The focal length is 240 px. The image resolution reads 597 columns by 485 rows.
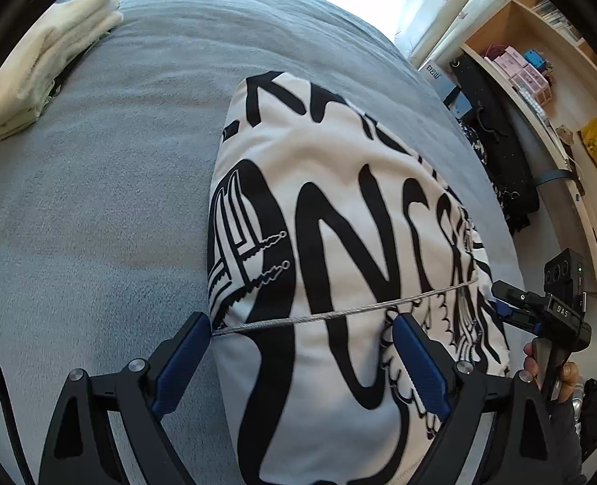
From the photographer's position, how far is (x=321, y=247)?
0.12 meters

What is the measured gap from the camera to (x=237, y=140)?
0.13 metres

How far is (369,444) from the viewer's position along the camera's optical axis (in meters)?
0.08

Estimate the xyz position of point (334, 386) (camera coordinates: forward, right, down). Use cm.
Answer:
(9.2, 1.5, 6.1)

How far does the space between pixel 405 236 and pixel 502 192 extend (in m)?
0.90

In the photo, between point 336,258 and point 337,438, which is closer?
point 337,438

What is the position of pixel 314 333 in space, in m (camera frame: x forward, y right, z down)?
(0.099, 0.007, 0.038)

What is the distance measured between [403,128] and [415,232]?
33.3 cm

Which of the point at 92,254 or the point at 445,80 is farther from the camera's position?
the point at 445,80

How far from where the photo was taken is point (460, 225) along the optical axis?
0.701 feet

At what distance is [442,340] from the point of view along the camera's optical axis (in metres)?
0.15

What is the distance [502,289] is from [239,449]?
306mm

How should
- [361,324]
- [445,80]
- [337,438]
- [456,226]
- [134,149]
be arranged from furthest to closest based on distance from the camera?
[445,80] > [456,226] > [134,149] > [361,324] > [337,438]

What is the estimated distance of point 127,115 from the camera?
162 mm

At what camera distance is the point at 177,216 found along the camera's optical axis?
16.0cm

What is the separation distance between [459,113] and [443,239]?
102.1 cm

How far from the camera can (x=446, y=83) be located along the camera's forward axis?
0.81 meters

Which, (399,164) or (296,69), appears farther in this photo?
(296,69)

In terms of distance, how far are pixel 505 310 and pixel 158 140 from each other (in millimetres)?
385

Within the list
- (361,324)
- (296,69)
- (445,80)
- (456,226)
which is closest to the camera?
(361,324)

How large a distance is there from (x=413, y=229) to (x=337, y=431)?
0.13 m

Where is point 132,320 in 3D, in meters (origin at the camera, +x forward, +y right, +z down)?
(0.121, -0.102, 0.047)

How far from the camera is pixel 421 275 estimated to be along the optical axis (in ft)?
0.47
